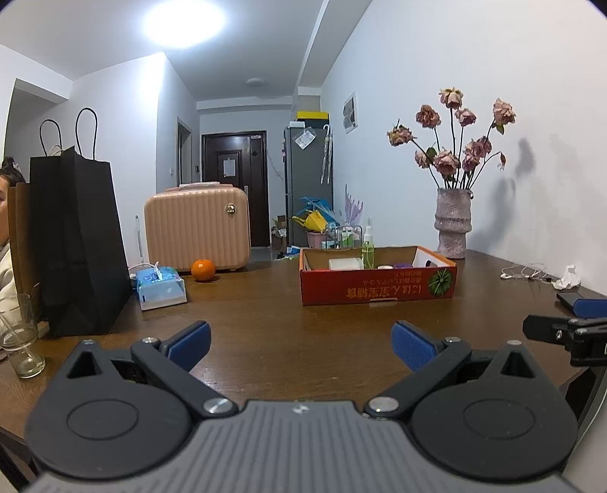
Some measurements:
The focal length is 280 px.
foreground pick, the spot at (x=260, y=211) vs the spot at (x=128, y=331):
the spot at (x=128, y=331)
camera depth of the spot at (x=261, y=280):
706 mm
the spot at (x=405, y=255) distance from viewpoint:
743 mm
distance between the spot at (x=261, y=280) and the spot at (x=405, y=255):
390 mm
